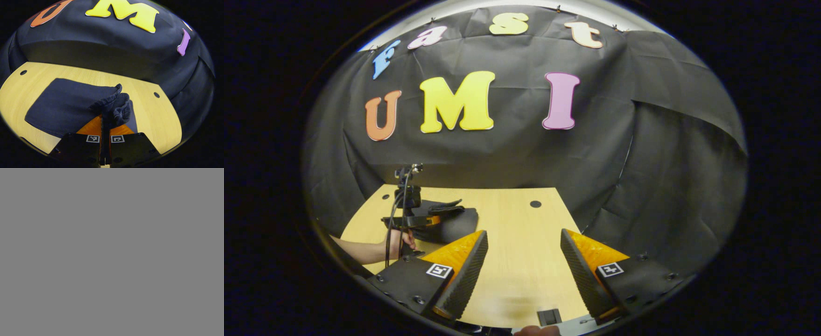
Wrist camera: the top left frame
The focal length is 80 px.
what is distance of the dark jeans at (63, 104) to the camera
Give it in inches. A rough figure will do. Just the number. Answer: 6
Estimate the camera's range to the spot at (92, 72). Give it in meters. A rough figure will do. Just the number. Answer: 0.38
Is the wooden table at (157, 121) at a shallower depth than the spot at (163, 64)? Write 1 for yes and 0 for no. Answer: 1
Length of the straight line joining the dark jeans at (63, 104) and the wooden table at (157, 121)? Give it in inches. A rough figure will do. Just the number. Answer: 14
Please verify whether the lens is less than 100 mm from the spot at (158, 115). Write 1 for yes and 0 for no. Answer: 0
